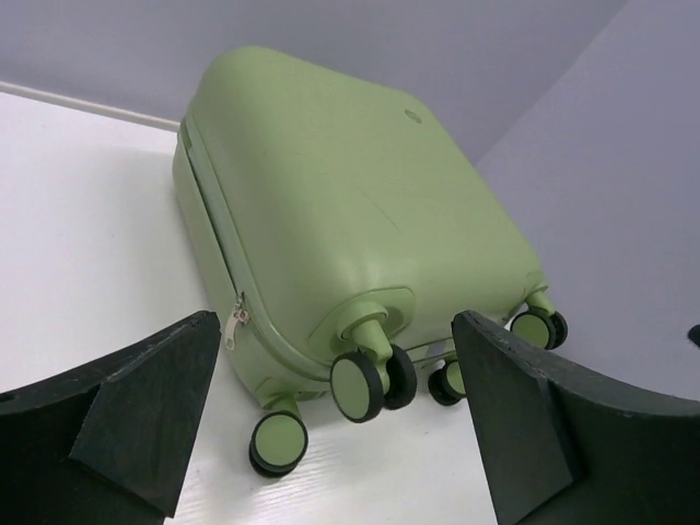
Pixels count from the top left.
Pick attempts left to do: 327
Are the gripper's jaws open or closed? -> The gripper is open, with a wide gap between its two black fingers.
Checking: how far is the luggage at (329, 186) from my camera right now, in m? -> roughly 0.38 m
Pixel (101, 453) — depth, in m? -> roughly 0.08 m
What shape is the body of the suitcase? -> It is a rectangular box with rounded corners and edges.
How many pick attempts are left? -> 327 pick attempts
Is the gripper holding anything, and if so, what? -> No, the gripper isn't holding anything.
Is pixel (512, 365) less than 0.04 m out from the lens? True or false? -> false
